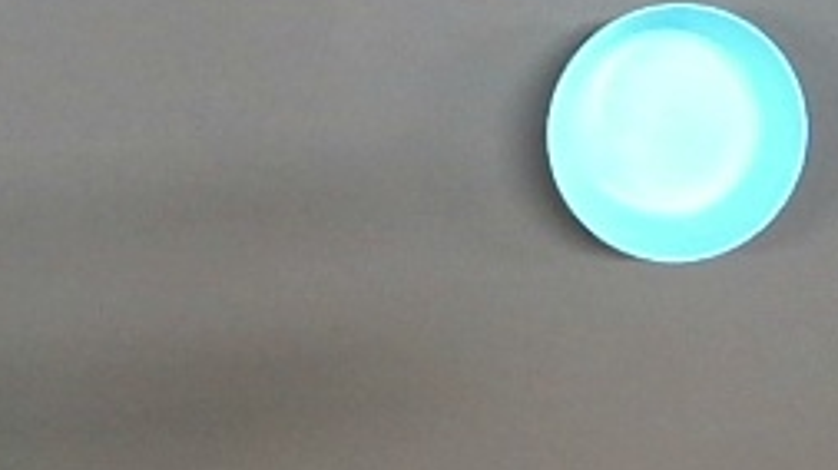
Query: How far from the camera would you say the blue bowl at column 677, row 134 is? Use m.
Result: around 0.628 m
Query: The blue bowl at column 677, row 134 — how wide is it in reality? Use m.
Result: around 0.126 m
